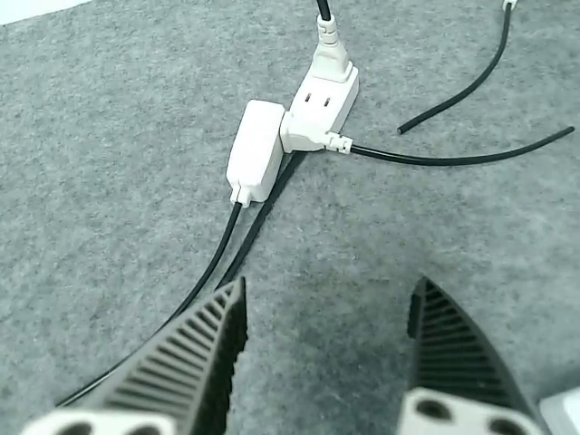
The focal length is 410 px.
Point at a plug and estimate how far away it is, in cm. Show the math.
Pixel: (256, 153)
Endpoints: (244, 207), (268, 102)
Size in pixels = sqrt((268 - 244)**2 + (207 - 102)**2) = 108 px
True size ~ 5.8 cm
Distance = focal length * true size / size in pixels = 410 * 5.8 / 108 = 22.0 cm
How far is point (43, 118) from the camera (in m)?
0.296
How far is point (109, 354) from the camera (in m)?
0.200
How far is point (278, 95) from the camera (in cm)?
27.6
